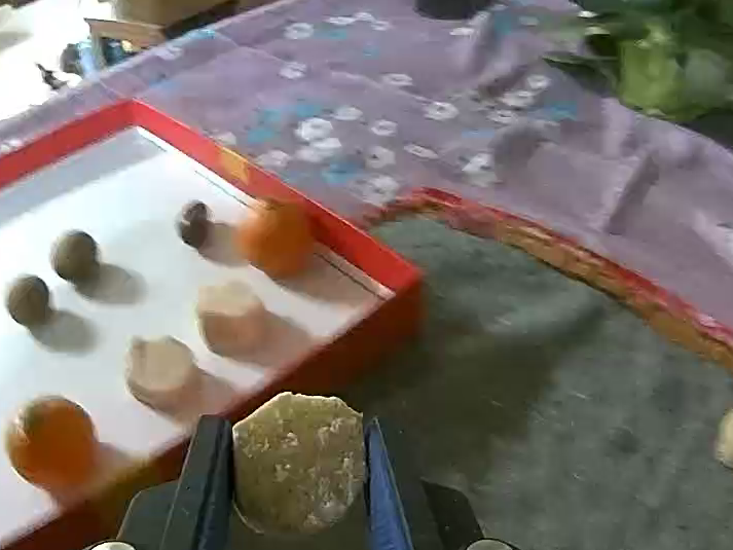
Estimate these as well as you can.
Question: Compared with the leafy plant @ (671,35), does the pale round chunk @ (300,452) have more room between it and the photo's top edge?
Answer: yes

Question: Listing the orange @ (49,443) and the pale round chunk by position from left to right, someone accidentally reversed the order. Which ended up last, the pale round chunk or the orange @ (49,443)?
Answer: the orange

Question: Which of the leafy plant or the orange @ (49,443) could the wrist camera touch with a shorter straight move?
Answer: the orange

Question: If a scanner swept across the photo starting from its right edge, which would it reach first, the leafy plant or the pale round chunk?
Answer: the leafy plant

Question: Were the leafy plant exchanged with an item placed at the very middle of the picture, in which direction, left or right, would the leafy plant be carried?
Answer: left

